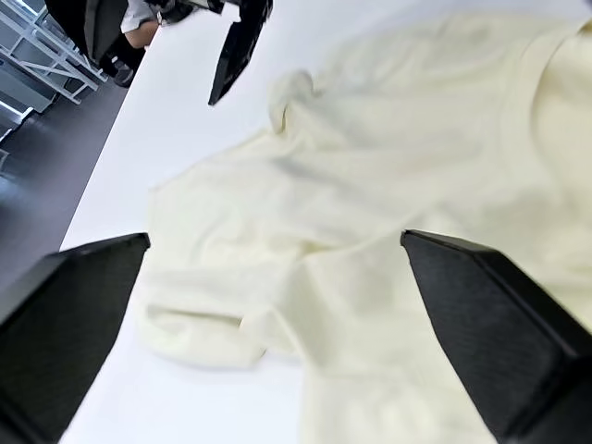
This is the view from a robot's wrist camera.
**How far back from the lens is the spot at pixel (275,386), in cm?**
Roughly 18.5 cm.

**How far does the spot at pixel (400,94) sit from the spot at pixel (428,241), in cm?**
Roughly 21.7 cm.

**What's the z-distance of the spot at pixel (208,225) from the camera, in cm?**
About 30.5 cm from the camera.

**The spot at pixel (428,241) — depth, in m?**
I'd estimate 0.084 m.

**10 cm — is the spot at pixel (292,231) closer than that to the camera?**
no

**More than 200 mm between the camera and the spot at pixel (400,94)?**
yes

